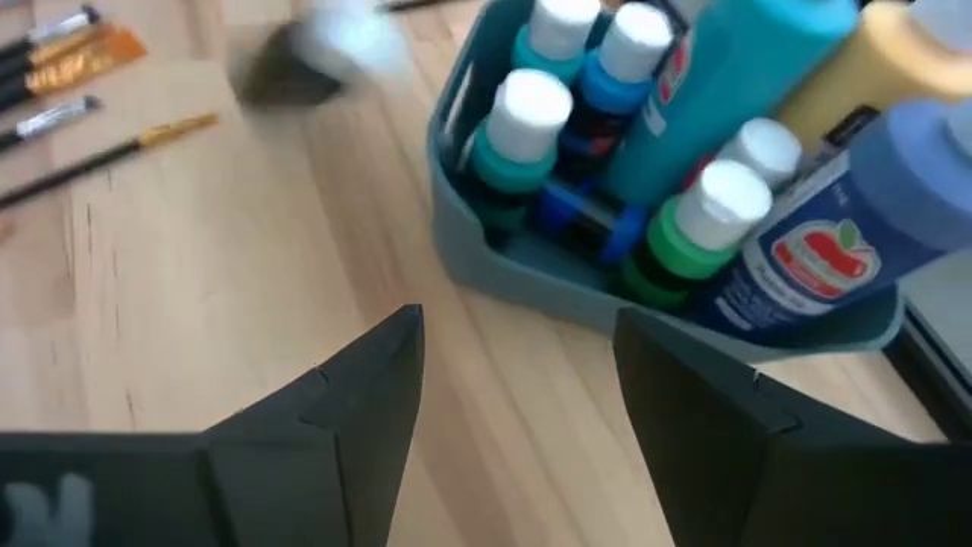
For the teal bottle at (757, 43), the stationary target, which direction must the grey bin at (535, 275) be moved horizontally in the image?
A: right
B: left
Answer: A
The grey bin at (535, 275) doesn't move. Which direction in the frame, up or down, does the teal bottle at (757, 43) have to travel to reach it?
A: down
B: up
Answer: A
